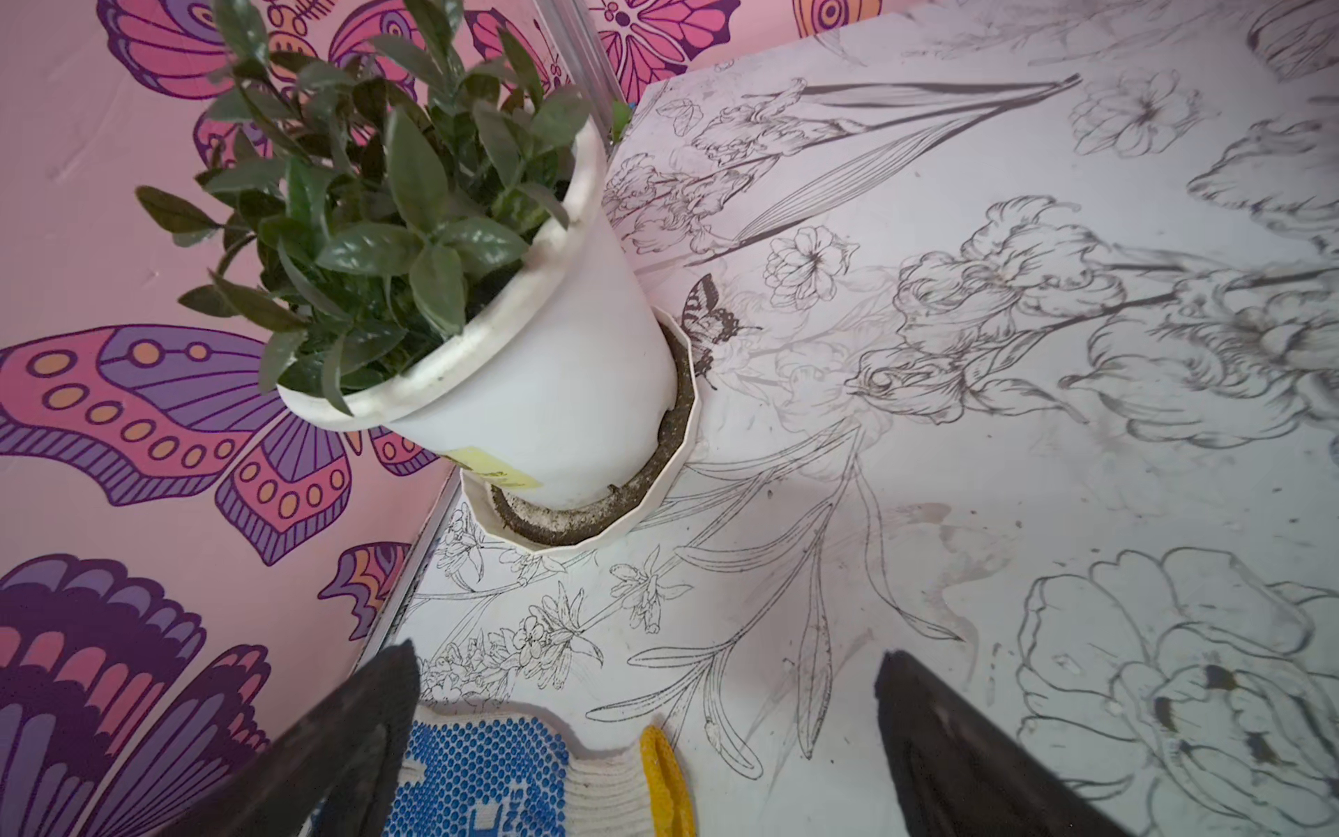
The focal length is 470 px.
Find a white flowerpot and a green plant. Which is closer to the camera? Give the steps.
White flowerpot: at (541, 396), depth ≈ 19.3 cm
Green plant: at (379, 231), depth ≈ 12.2 cm
Comparison: 12.2 < 19.3
Closer to the camera: green plant
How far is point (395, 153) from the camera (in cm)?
10.7
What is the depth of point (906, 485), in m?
0.213
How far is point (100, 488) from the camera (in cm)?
23.2
